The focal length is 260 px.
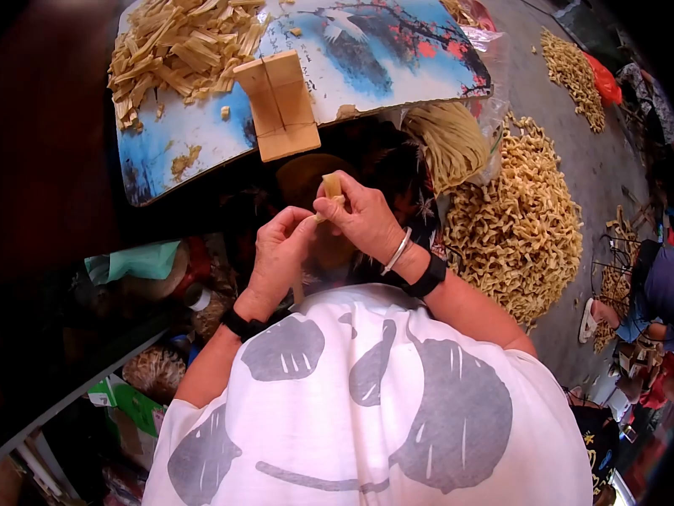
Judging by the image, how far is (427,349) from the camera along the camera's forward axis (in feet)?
0.66

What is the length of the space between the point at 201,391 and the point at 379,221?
0.978 ft

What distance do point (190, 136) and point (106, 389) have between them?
82.4cm

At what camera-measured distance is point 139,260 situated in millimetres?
528

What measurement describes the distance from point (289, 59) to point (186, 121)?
0.17m

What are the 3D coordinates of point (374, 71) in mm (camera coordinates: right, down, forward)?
(57, -246, 287)

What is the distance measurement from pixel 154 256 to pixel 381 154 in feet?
1.90

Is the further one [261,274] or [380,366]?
[261,274]

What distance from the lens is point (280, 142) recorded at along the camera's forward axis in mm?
286

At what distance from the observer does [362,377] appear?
0.702 feet

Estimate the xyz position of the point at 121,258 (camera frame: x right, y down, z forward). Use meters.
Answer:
(-0.507, -0.001, 0.459)

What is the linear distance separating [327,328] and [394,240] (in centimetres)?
12.5

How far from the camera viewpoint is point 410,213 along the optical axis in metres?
0.42

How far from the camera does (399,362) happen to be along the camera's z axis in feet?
0.64

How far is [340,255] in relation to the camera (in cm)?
63.1

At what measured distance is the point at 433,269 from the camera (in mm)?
286

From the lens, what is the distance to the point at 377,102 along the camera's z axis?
0.29m

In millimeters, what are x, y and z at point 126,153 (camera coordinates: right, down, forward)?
(-321, -167, 284)

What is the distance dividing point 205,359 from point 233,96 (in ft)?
1.14
